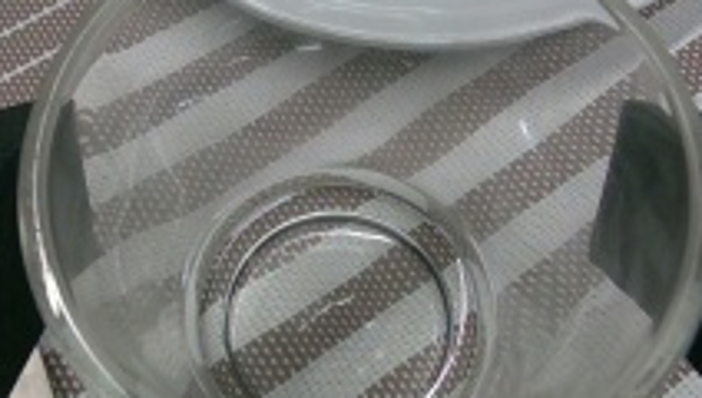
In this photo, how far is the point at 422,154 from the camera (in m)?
0.145

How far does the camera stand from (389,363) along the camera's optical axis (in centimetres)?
15.3

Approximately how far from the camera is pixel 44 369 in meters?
0.146

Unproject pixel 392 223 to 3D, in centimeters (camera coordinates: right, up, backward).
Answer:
(0.9, -0.5, -16.0)

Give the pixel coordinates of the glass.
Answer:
(362, 207)

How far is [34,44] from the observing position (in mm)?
180

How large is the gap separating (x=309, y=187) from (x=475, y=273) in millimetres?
39

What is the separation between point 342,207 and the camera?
159mm

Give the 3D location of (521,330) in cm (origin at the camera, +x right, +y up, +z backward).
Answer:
(3.0, -2.3, -13.0)

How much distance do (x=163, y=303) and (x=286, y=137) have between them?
3.9 centimetres

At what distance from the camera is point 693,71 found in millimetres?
184

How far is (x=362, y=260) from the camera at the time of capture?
0.527 ft

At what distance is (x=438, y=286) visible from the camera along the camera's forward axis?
15.8 cm
